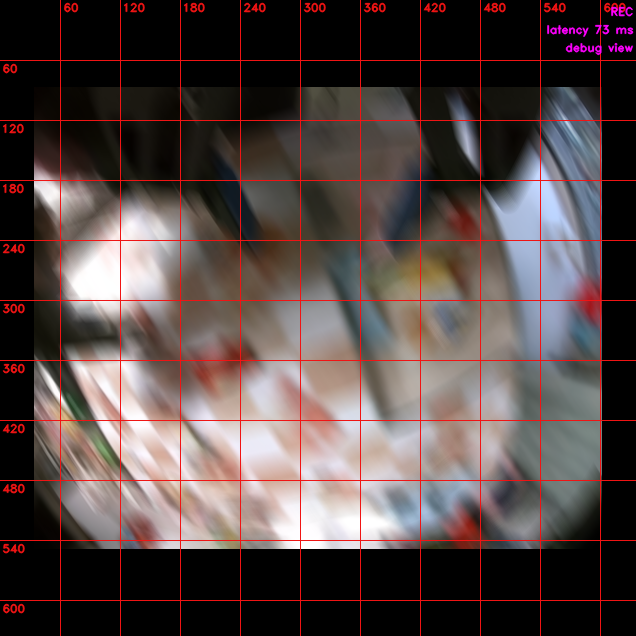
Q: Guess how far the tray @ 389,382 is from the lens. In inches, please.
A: 8.3
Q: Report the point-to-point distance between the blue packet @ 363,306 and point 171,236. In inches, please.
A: 8.4
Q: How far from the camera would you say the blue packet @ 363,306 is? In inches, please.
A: 7.3
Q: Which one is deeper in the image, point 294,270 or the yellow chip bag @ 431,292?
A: point 294,270
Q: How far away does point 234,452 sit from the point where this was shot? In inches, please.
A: 8.2
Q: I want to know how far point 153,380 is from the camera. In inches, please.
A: 7.8
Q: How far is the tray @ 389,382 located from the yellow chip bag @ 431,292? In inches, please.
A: 4.3
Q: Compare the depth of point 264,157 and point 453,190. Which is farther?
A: point 264,157
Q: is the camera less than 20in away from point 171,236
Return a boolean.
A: true
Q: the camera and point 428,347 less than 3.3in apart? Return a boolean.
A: false
